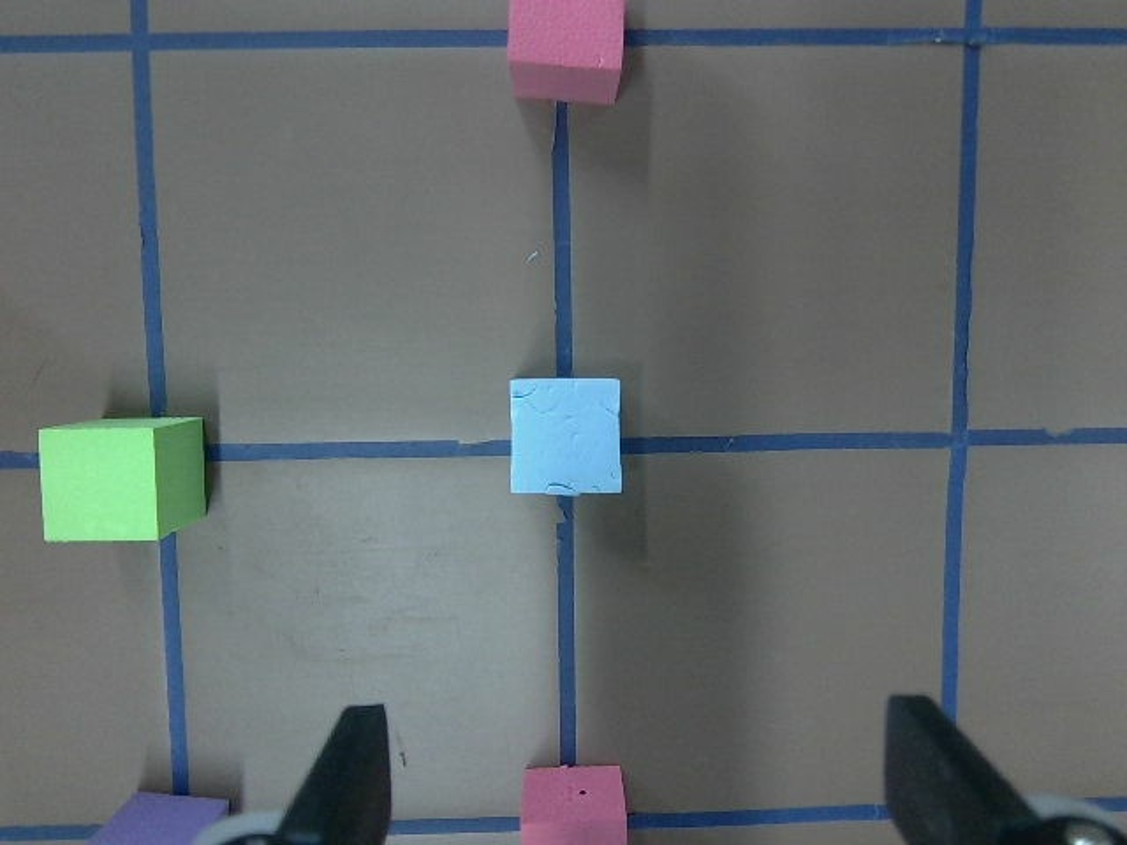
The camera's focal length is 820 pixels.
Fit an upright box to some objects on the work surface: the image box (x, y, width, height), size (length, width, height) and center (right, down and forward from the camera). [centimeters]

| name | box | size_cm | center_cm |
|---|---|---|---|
| green cube | [39, 417, 167, 125] | [6.2, 6.2, 6.3] | [-23.7, 2.8, 45.1] |

